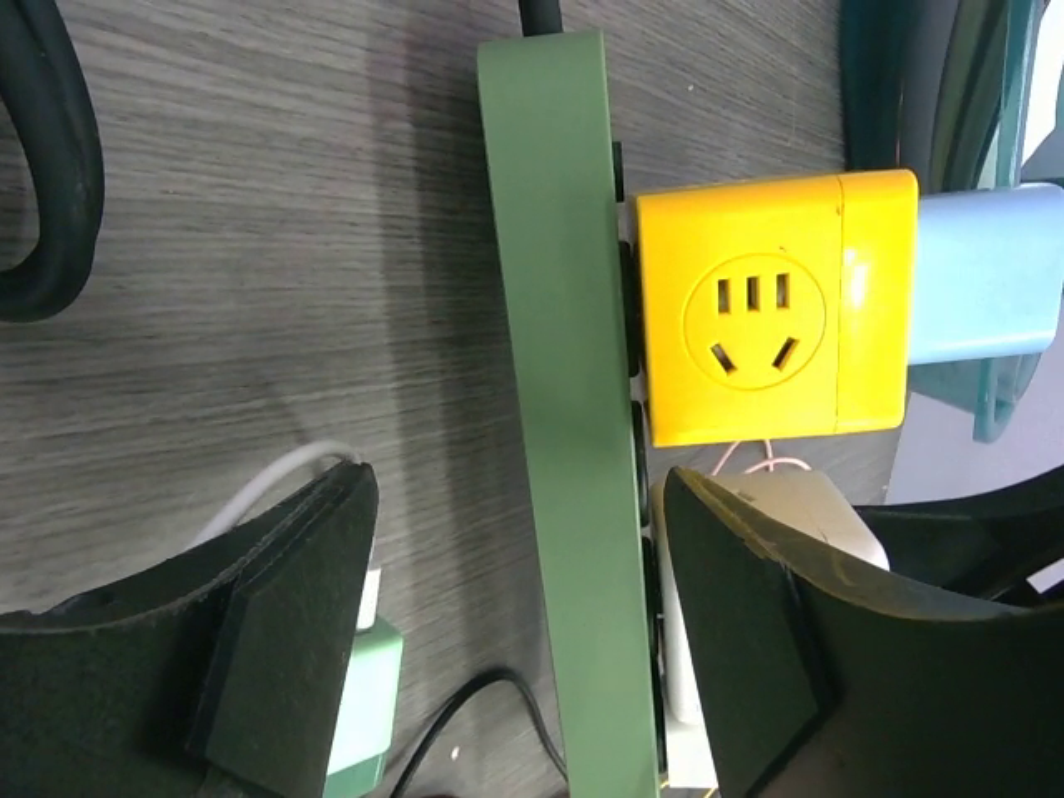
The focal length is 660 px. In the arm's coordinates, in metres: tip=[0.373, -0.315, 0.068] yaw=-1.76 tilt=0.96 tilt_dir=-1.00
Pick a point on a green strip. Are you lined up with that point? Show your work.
Green strip: at (544, 107)
Spot straight below the gripper: (391, 434)
Offset right in the picture: about 0.010 m
Offset up in the picture: about 0.080 m
Picture right, in the arm's axes = (cos(yaw), sin(yaw)) = (cos(-1.76), sin(-1.76)) = (-0.188, -0.982)
Picture up, in the arm's axes = (-sin(yaw), cos(yaw)) = (0.982, -0.188)
Move = offset right * picture right + offset up * picture up = 0.010 * (-0.188, -0.982) + 0.080 * (0.982, -0.188) = (0.077, -0.025) m
Goal = tip + move = (0.373, -0.315) + (0.077, -0.025) = (0.450, -0.340) m
Length of the move = sqrt(0.077^2 + (-0.025)^2) = 0.081 m
Lined up (within 0.02 m)? 0.081 >= 0.02, so no
